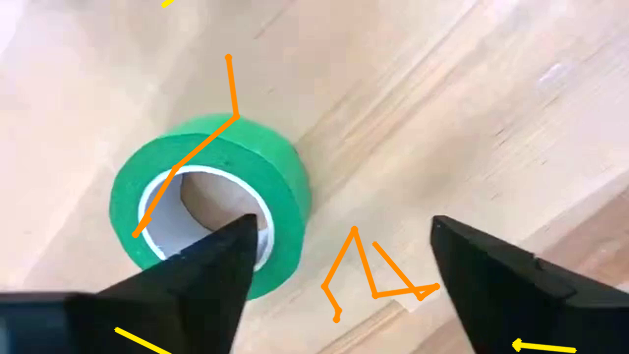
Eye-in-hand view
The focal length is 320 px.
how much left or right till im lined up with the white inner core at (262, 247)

It's 2.7 centimeters to the left.

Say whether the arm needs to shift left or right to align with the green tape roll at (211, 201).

Going by the photo, left.

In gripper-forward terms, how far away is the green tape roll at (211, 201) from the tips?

Roughly 1.1 centimeters.

